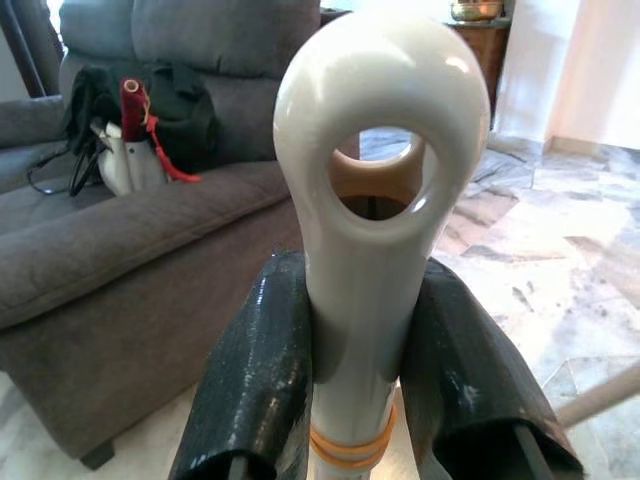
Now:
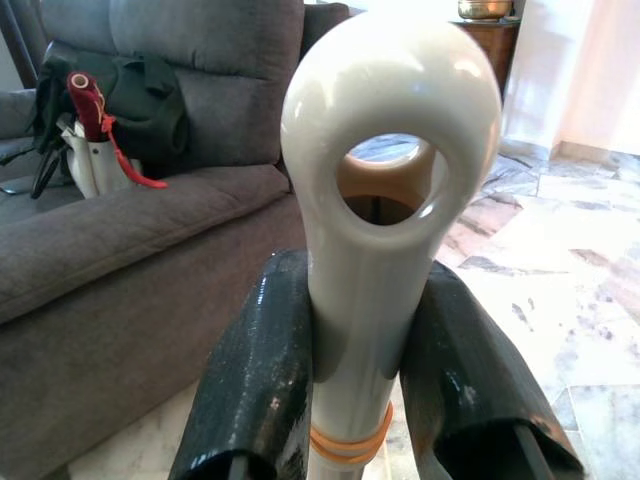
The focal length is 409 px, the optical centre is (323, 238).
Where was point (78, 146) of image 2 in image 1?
[116, 146]
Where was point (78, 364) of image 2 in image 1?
[129, 341]
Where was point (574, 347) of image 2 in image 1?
[572, 324]
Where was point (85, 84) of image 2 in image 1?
[135, 88]
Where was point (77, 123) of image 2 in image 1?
[111, 125]
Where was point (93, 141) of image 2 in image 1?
[130, 141]
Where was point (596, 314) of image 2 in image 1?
[591, 294]
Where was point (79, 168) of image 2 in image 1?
[115, 167]
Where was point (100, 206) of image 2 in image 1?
[144, 198]
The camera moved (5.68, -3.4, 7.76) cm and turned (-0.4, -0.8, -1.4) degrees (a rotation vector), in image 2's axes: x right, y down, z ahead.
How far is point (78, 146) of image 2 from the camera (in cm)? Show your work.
Match in image 1: (116, 146)
Lens distortion: small
Corrected for the turn = (116, 146) rotated by (0.4, 0.8, 1.4) degrees = (125, 139)
Shift in x = 125 − 78 = 47 px
Pixels from centre = 125 − 323 = -198 px
Depth = (focal length × move right − pixels from centre × move ahead) ÷ shift = (409 × 5.68 − (-198) × 7.76) ÷ 47 = (2323.12 − (-1536.48)) ÷ 47 = 3859.6 ÷ 47 = 82.1 cm
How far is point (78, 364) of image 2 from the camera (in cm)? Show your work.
Match in image 1: (129, 341)
Lens distortion: small
Corrected for the turn = (129, 341) rotated by (0.4, 0.8, 1.4) degrees = (134, 333)
Shift in x = 134 − 78 = 56 px
Pixels from centre = 134 − 323 = -189 px
Depth = (focal length × move right − pixels from centre × move ahead) ÷ shift = (409 × 5.68 − (-189) × 7.76) ÷ 56 = (2323.12 − (-1466.64)) ÷ 56 = 3789.76 ÷ 56 = 67.7 cm
